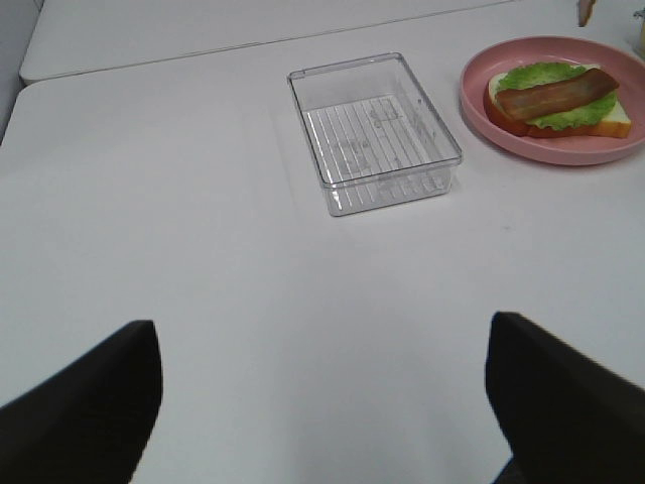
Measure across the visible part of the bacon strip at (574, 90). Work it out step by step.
Actual size ≈ 12.3 cm
Endpoints: (503, 108), (615, 80)
Size in pixels = √((615 − 503)² + (108 − 80)²) = 115 px
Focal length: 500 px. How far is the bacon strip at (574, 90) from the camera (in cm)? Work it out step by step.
Distance = focal length × actual size ÷ size in pixels = 500 × 12.3 ÷ 115 = 53.5 cm
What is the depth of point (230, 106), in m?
0.607
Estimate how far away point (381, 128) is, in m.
0.561
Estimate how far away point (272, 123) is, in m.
0.580
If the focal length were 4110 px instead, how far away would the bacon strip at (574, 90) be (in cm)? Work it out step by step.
Distance = focal length × actual size ÷ size in pixels = 4110 × 12.3 ÷ 115 = 439.6 cm
